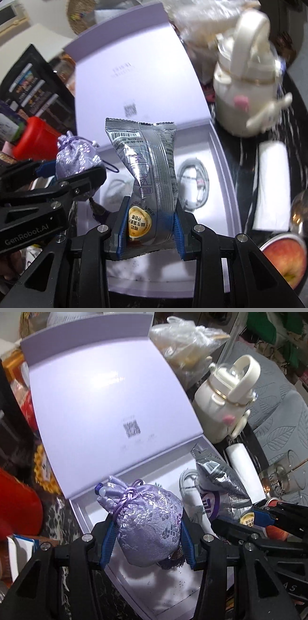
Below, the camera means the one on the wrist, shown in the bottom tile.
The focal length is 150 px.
For the lilac brocade drawstring pouch at column 149, row 523 versus the spot at column 196, row 413, closer to the camera is the lilac brocade drawstring pouch at column 149, row 523.
The z-distance from the camera to the open white box at column 80, row 516 is fifteen centimetres.
The actual distance between the lilac brocade drawstring pouch at column 149, row 523 and the cream kettle-shaped bottle at column 225, row 399 is close to twenty centimetres.
From the viewpoint of this photo, the white roll at column 244, row 473 is twenty-five centimetres away.
